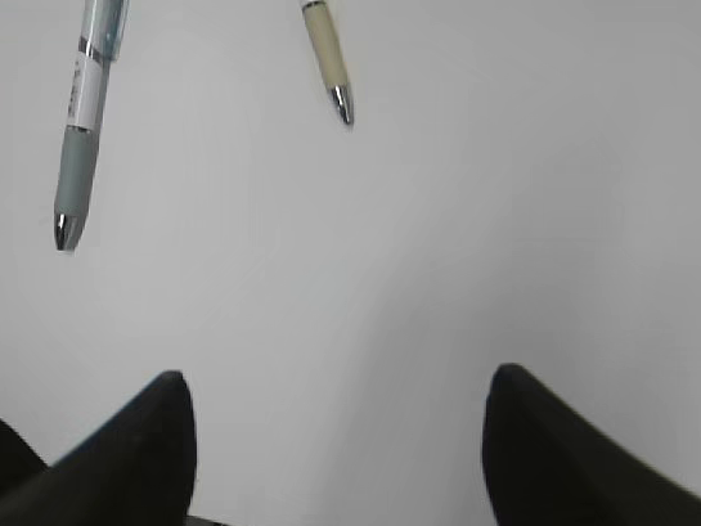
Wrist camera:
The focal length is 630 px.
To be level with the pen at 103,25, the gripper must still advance 206 mm.
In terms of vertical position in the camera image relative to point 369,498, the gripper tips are further up.
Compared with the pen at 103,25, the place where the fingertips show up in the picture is lower.
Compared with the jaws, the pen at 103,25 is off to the left.
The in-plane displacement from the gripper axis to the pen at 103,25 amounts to 102 mm to the left and 62 mm up.
